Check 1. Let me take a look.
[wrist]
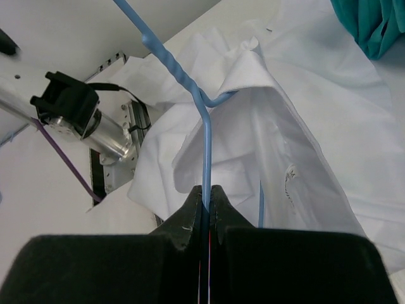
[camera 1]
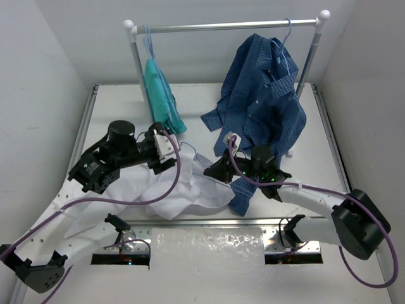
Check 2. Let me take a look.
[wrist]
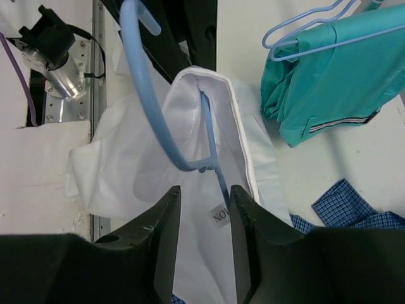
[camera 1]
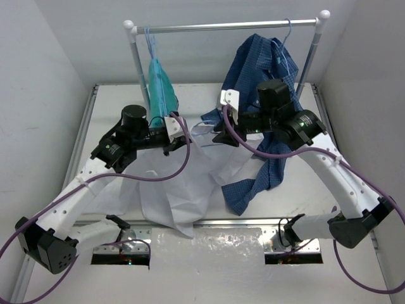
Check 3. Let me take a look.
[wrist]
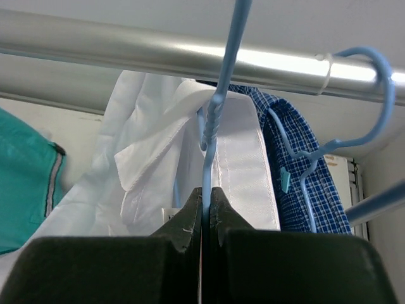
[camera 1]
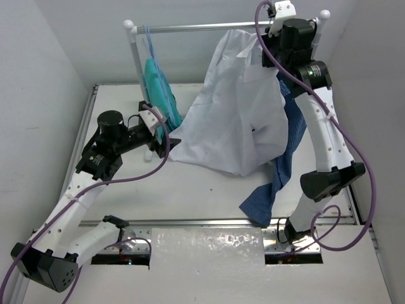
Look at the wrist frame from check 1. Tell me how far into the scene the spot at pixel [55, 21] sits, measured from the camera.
approximately 61.1 cm
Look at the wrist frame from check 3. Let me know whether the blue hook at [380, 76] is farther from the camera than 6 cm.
yes
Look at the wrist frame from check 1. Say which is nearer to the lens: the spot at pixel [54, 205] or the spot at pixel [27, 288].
the spot at pixel [27, 288]
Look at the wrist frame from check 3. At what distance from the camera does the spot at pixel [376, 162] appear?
approximately 64.7 cm
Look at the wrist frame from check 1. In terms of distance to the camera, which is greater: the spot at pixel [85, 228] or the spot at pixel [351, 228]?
the spot at pixel [85, 228]
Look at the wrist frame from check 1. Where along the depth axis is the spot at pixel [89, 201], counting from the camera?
approximately 46.8 cm
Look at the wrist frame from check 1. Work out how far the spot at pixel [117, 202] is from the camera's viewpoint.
approximately 43.0 cm
